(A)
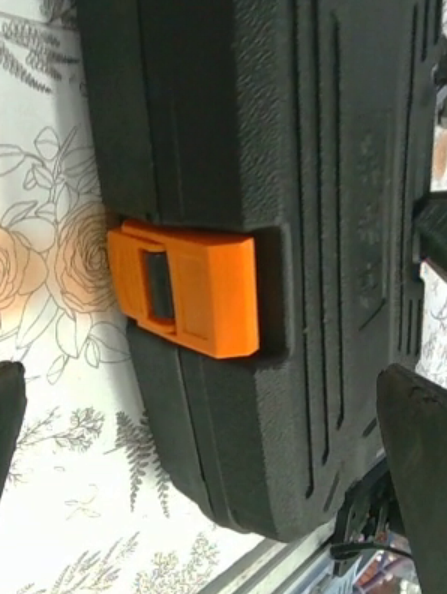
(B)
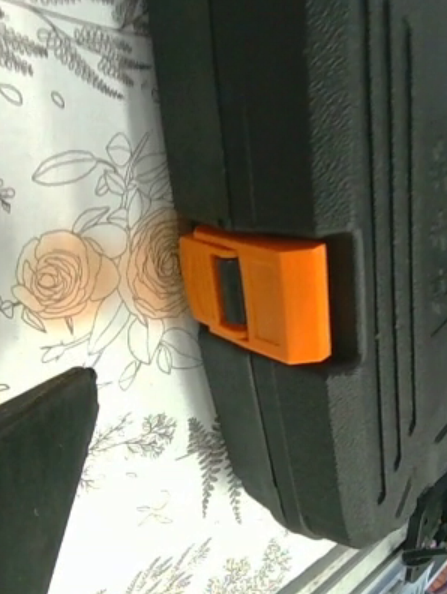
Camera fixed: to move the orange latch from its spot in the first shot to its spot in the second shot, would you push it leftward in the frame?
no
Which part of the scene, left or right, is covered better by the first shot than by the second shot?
right
